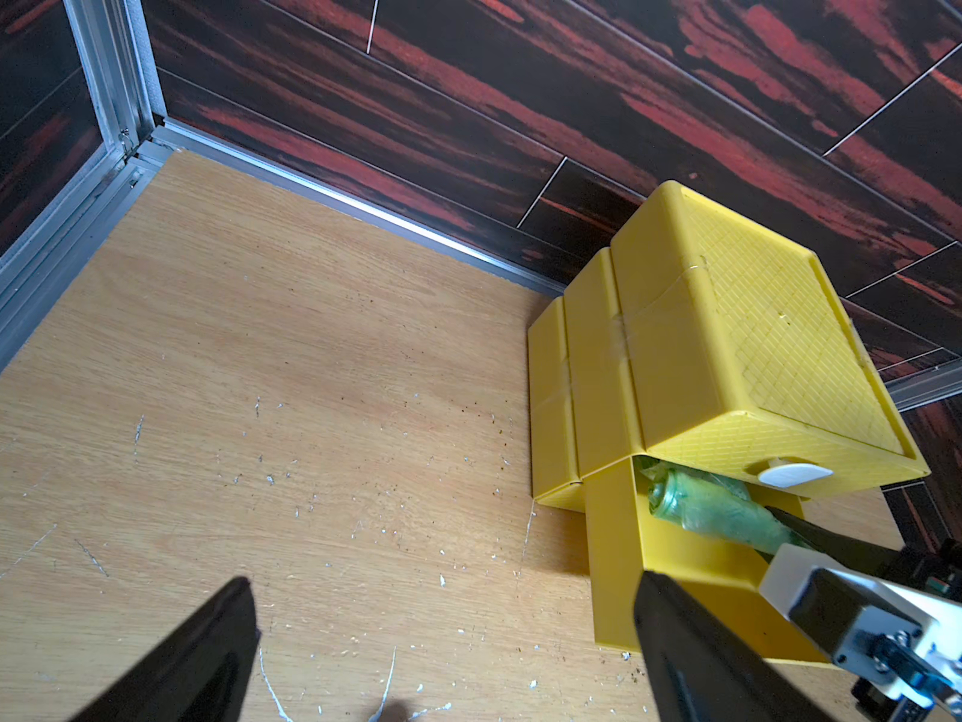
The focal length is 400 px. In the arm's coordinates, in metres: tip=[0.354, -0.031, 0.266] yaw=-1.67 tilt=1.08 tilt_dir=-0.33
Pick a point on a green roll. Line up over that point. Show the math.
Green roll: pixel (712, 508)
Where the gripper would land: (307, 627)
Error right in the image ~ 0.279 m
Error up in the image ~ 0.072 m
Image right, in the arm's axes = (cos(yaw), sin(yaw)) = (cos(-1.67), sin(-1.67)) = (-0.099, -0.995)
Image up, in the arm's axes = (-sin(yaw), cos(yaw)) = (0.995, -0.099)
Move = error right * image right + error up * image up = 0.279 * (-0.099, -0.995) + 0.072 * (0.995, -0.099) = (0.044, -0.285) m
New position = tip + move = (0.354, -0.031) + (0.044, -0.285) = (0.398, -0.316) m
Distance to move = sqrt(0.044**2 + (-0.285)**2) = 0.288 m
Lined up to begin with (within 0.02 m)? 0.288 >= 0.02, so no
